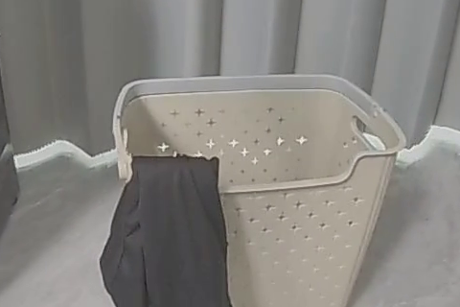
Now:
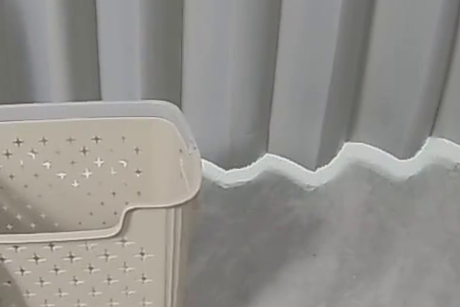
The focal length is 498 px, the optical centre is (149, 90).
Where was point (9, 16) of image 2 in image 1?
[138, 2]
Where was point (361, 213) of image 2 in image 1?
[456, 185]
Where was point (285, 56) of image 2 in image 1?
[388, 44]
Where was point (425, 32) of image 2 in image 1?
out of view
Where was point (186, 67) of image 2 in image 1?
[300, 58]
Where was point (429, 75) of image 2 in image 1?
out of view
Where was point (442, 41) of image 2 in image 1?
out of view
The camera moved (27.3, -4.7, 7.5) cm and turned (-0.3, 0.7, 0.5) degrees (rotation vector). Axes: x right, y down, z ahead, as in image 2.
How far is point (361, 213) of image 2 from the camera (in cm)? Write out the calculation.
Match in image 1: (456, 185)
Lens distortion: too large to triangulate
Depth ~ 101.9 cm
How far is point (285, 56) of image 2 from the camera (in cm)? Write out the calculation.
Match in image 1: (388, 44)
Lens distortion: too large to triangulate
Depth ~ 108.4 cm
